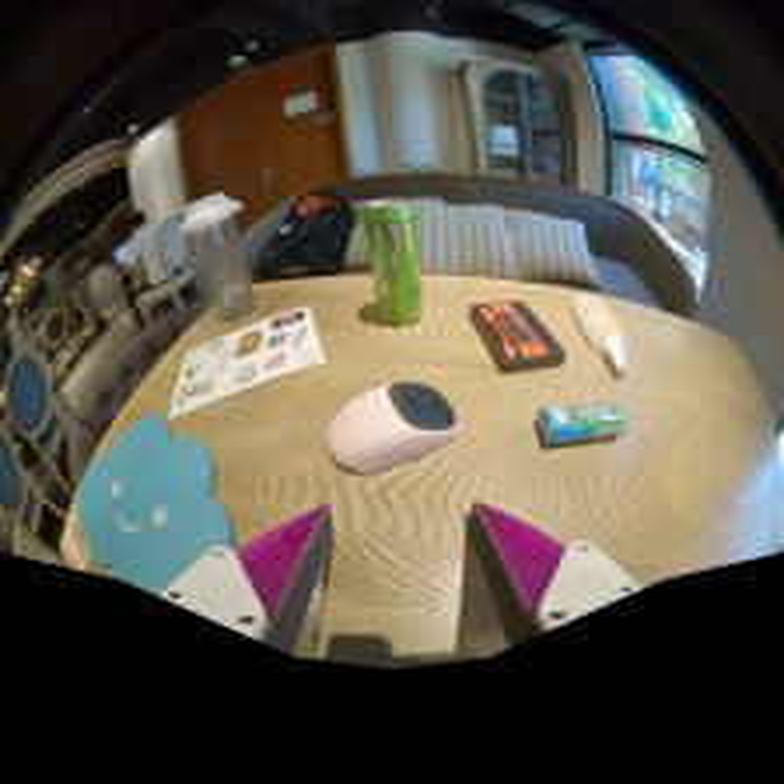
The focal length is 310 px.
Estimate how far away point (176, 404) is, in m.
0.317
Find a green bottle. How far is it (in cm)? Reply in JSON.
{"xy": [390, 225], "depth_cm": 28.3}
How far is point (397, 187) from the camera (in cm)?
118.3
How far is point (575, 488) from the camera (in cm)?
19.8
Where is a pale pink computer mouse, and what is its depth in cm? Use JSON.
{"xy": [386, 425], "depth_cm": 22.6}
